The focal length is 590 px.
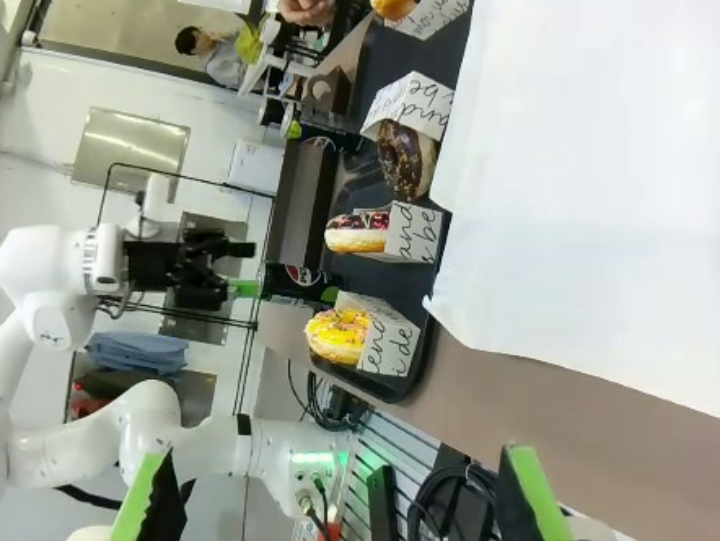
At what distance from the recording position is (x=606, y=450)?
0.324 m

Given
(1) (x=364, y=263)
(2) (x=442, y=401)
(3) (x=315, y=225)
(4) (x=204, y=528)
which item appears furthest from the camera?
(4) (x=204, y=528)

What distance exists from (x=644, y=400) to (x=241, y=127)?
4.190m

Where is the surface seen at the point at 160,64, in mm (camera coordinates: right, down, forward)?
(-1442, -1527, 3982)

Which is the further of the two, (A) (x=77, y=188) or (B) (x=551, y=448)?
(A) (x=77, y=188)

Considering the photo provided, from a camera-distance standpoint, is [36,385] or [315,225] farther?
[36,385]

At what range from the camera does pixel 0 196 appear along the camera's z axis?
3.619 m

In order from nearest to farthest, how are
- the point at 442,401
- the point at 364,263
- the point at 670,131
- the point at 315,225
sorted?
1. the point at 670,131
2. the point at 442,401
3. the point at 364,263
4. the point at 315,225

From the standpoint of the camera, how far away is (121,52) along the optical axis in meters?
3.880

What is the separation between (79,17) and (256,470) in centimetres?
398.9

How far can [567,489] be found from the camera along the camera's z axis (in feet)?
1.130

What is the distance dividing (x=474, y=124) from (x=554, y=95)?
88mm

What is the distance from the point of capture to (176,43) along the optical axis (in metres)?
3.632

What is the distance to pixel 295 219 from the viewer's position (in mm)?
1004

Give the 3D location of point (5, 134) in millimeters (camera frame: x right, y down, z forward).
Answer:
(-2508, -1001, 3607)

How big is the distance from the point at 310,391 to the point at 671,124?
0.966 m

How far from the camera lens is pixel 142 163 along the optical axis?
3973mm

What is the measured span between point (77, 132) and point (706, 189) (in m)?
4.252

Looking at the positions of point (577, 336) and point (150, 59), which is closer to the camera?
point (577, 336)

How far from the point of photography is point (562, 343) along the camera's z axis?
34.6cm

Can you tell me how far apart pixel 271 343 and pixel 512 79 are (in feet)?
2.372

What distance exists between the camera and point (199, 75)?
13.356 ft

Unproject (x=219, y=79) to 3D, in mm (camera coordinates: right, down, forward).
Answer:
(-900, -1250, 3622)
